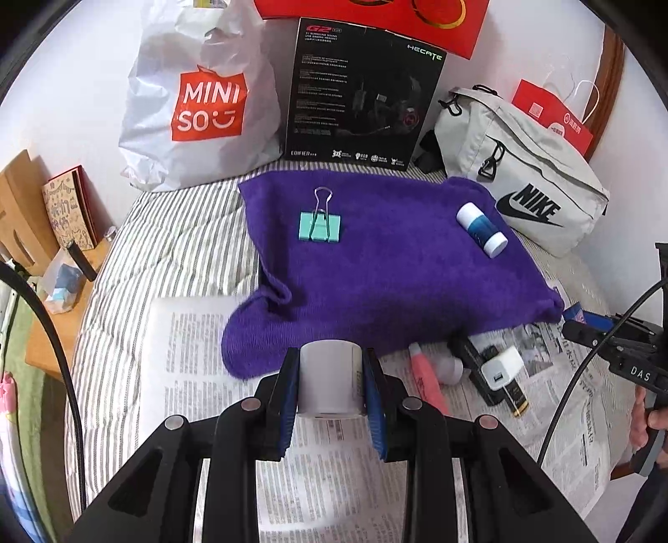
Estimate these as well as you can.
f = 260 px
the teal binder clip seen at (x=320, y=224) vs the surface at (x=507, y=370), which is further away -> teal binder clip seen at (x=320, y=224)
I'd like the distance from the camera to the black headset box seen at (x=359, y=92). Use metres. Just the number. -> 0.278
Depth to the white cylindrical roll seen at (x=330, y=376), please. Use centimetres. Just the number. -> 9.7
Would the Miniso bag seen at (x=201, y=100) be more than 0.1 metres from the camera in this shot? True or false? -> true
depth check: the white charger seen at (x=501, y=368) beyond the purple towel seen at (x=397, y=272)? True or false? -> false
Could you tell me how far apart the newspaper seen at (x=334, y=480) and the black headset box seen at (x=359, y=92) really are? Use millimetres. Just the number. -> 430
